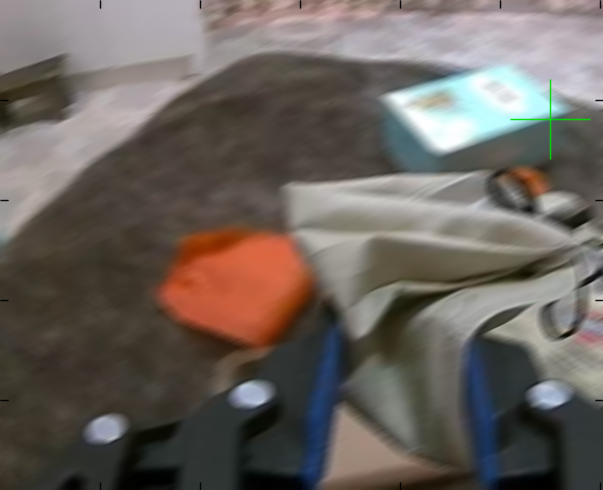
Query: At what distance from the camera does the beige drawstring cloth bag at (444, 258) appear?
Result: Roughly 110 millimetres from the viewpoint.
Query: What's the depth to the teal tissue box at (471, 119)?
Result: About 296 millimetres from the camera.
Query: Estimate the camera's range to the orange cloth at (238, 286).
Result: Looks like 257 millimetres.
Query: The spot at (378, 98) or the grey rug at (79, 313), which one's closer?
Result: The grey rug at (79, 313), it seems.
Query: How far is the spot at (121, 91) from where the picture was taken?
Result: I'd estimate 1719 millimetres.
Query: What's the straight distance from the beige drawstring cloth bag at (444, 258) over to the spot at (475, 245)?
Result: About 9 millimetres, straight-line.
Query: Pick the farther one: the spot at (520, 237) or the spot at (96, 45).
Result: The spot at (96, 45) sits farther back.
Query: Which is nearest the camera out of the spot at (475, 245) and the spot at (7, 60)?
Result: Looks like the spot at (475, 245).
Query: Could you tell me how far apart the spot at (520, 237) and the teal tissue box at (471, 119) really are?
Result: Just about 208 millimetres.
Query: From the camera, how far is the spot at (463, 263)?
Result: Depth: 110 millimetres.
